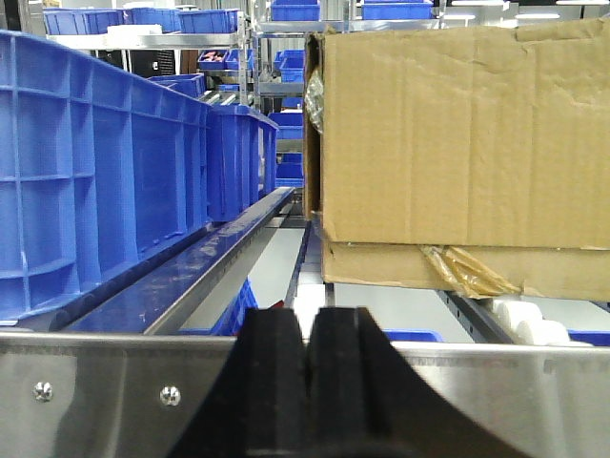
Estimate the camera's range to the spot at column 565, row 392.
The spot at column 565, row 392 sits about 19 centimeters away.
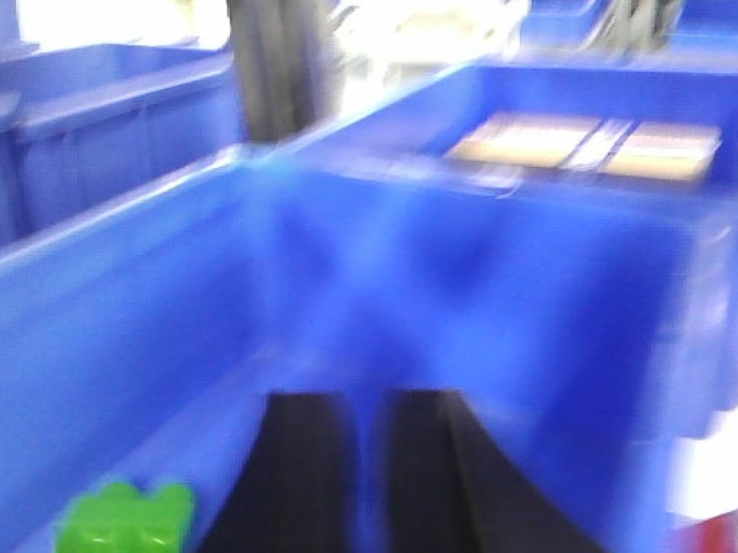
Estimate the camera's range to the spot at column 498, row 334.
The spot at column 498, row 334 sits about 49 centimeters away.
